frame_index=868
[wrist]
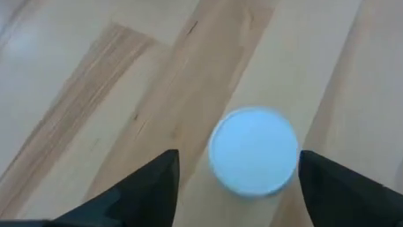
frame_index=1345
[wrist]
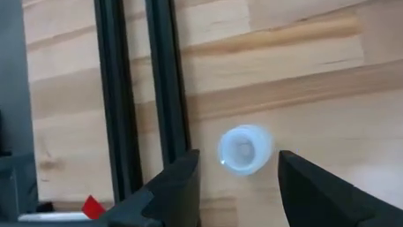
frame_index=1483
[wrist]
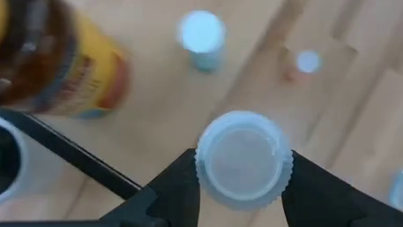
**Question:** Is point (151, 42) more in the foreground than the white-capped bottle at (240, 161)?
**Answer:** nope

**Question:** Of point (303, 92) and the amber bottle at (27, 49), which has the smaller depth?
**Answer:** the amber bottle at (27, 49)

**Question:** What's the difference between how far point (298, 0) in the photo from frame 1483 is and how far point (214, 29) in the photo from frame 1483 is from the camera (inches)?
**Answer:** approx. 8.2 inches

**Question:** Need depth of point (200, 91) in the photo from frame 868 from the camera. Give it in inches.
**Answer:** approx. 6.1 inches

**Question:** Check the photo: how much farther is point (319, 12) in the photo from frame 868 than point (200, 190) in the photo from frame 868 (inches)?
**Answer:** approx. 0.9 inches

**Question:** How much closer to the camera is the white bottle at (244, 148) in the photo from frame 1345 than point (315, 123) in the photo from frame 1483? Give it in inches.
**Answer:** 6.8 inches

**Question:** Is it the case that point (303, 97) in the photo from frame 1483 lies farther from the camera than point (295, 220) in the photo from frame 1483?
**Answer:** yep

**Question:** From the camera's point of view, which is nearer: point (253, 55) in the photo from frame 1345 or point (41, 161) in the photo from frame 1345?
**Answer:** point (253, 55) in the photo from frame 1345

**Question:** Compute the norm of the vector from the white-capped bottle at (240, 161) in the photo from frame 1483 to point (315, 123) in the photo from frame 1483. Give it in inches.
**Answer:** approx. 12.2 inches

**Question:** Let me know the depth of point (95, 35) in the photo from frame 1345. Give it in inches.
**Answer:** approx. 11.5 inches

